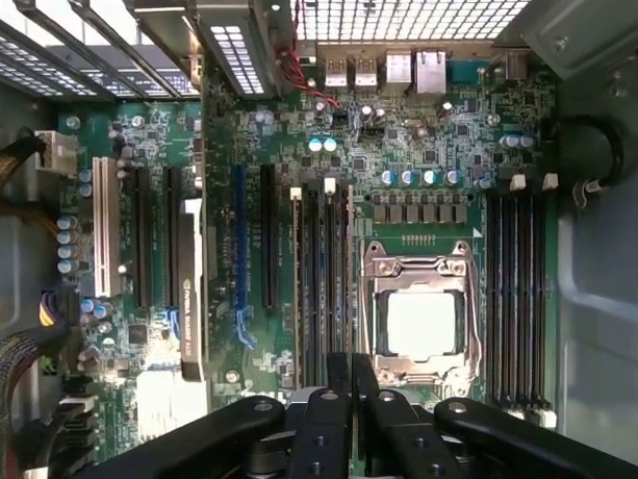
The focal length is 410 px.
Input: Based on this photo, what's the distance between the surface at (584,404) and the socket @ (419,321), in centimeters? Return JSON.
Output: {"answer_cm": 10.7}
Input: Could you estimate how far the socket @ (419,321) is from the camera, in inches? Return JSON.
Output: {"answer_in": 10.2}
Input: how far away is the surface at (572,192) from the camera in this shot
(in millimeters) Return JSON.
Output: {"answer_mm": 250}
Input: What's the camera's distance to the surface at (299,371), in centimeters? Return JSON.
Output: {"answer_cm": 25.8}
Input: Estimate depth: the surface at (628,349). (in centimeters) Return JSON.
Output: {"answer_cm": 20.7}
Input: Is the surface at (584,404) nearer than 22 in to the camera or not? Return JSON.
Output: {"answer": true}
